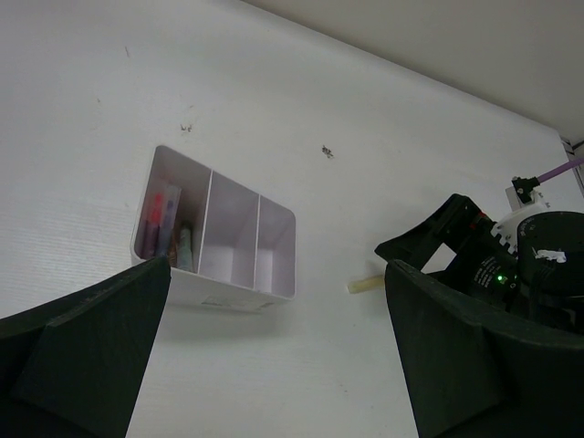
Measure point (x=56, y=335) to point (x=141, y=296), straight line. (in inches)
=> They're about 1.8 in apart.
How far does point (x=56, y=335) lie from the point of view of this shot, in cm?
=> Somewhere near 7.8 cm.
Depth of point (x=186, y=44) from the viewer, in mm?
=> I'd say 493 mm.
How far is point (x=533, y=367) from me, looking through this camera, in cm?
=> It's 5.9 cm away.
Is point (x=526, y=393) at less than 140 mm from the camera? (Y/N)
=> Y
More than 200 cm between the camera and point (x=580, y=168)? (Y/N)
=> N
